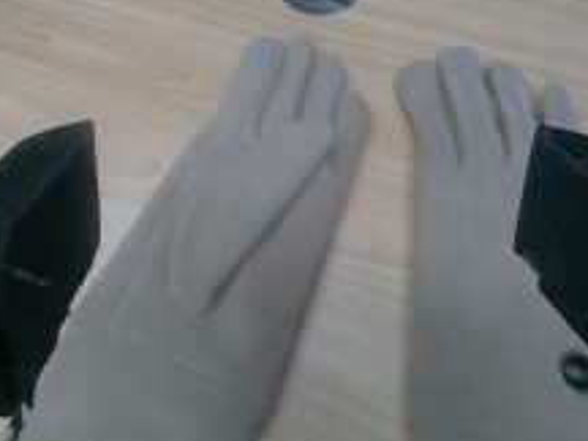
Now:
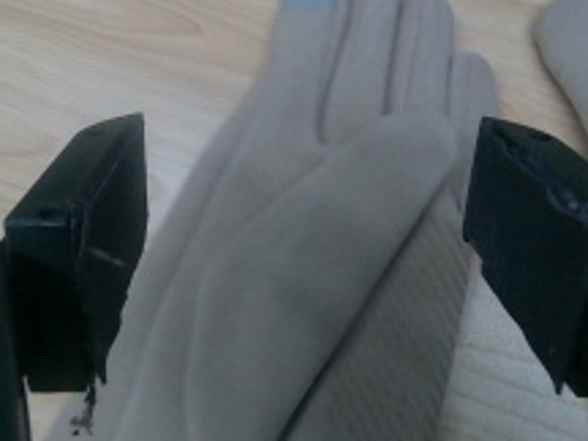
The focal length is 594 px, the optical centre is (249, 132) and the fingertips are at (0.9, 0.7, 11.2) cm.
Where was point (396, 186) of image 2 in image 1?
[294, 160]
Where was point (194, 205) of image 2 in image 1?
[179, 175]
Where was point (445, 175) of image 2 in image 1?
[324, 154]
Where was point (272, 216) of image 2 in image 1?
[224, 174]
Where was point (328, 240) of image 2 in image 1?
[254, 187]
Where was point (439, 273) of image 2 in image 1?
[321, 210]
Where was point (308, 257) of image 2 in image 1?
[243, 195]
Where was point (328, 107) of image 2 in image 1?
[262, 120]
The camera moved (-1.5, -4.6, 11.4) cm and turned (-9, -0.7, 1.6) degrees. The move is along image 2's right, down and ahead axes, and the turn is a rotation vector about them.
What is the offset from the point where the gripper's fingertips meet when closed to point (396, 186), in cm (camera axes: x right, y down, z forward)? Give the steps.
In image 1: (294, 160)
Lens distortion: small
Corrected for the turn = (294, 160) rotated by (9, 0.7, -1.6) degrees = (301, 65)
Parallax in y = 65 - 186 = -121 px
Pixels from centre = 65 - 132 = -67 px
Depth = (focal length * move down - pixels from centre * move ahead) / parallax = (594 * (-4.6) - (-67) * 11.4) / (-121) = (-2732.4 - (-763.8)) / (-121) = -1968.6 / (-121) = 16.3 cm
Right of the camera = (x - centre x) * depth / focal length = (396 - 249) * 16.3 / 594 = 4.0 cm
Down from the camera = (y - centre y) * depth / focal length = (186 - 132) * 16.3 / 594 = 1.5 cm
Offset = (right, down, depth) - fingertips = (4.0, 1.5, 16.3) - (0.9, 0.7, 11.2) = (3.1, 0.8, 5.1) cm
Between the fingers? no
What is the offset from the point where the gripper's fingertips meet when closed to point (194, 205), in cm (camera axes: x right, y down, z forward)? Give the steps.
In image 1: (179, 175)
Lens distortion: small
Corrected for the turn = (179, 175) rotated by (9, 0.7, -1.6) degrees = (186, 83)
Parallax in y = 83 - 205 = -122 px
Pixels from centre = 83 - 132 = -49 px
Depth = (focal length * move down - pixels from centre * move ahead) / parallax = (594 * (-4.6) - (-49) * 11.4) / (-122) = (-2732.4 - (-558.6)) / (-122) = -2173.8 / (-122) = 17.8 cm
Right of the camera = (x - centre x) * depth / focal length = (194 - 249) * 17.8 / 594 = -1.6 cm
Down from the camera = (y - centre y) * depth / focal length = (205 - 132) * 17.8 / 594 = 2.2 cm
Offset = (right, down, depth) - fingertips = (-1.6, 2.2, 17.8) - (0.9, 0.7, 11.2) = (-2.5, 1.5, 6.6) cm
Between the fingers? no
